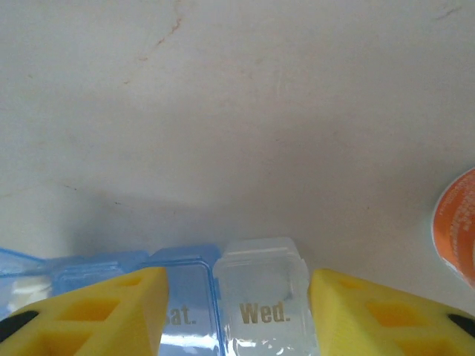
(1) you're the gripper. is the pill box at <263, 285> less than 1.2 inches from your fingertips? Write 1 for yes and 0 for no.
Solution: 1
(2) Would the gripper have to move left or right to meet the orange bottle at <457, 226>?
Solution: right
